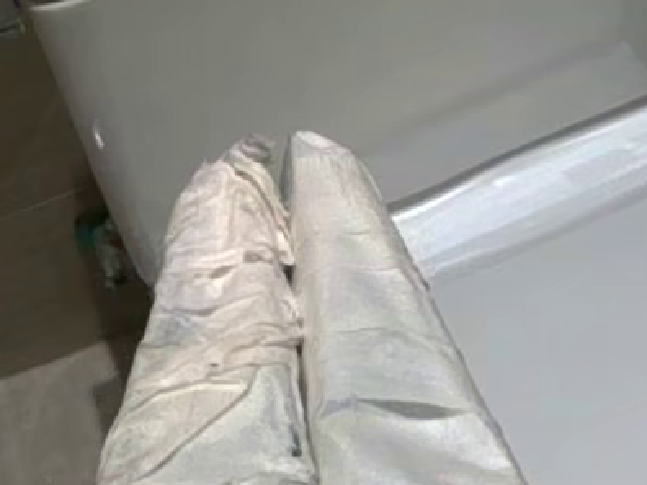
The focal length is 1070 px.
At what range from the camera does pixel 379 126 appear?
2.251ft

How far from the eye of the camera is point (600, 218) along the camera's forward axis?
28.09 inches

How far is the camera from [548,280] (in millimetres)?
662

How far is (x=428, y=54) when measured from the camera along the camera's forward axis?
64.9 cm

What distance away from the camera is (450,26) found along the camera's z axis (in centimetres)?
63.7

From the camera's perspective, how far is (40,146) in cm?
94.2

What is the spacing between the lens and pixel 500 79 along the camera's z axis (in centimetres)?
70.1

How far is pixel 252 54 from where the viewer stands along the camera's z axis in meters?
0.58
